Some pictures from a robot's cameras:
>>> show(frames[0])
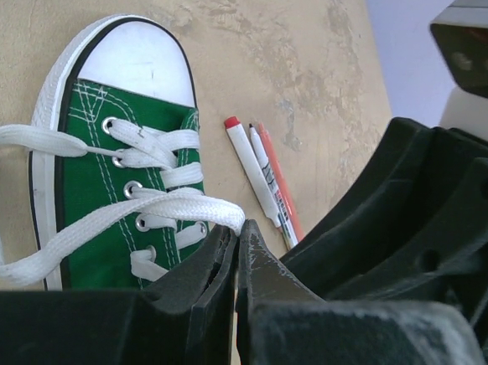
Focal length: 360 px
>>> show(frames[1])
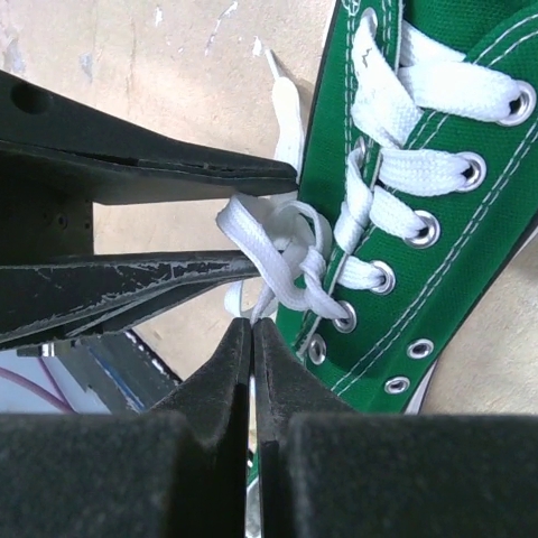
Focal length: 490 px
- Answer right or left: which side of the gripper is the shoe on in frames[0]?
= left
